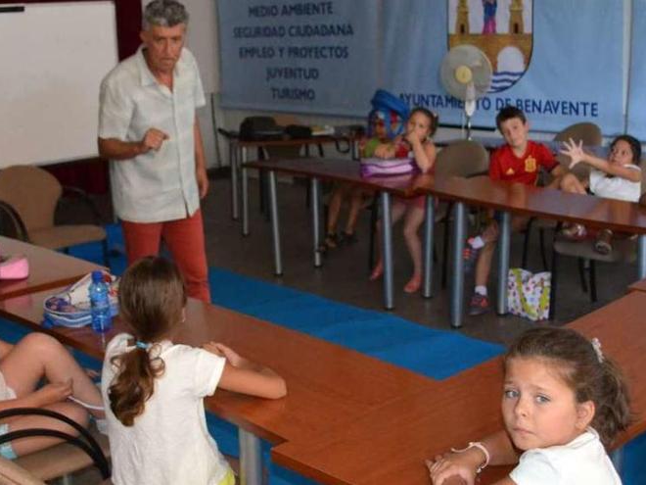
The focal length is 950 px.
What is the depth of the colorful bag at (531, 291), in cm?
488.3
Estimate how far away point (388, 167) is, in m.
5.34
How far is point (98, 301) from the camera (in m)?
2.84
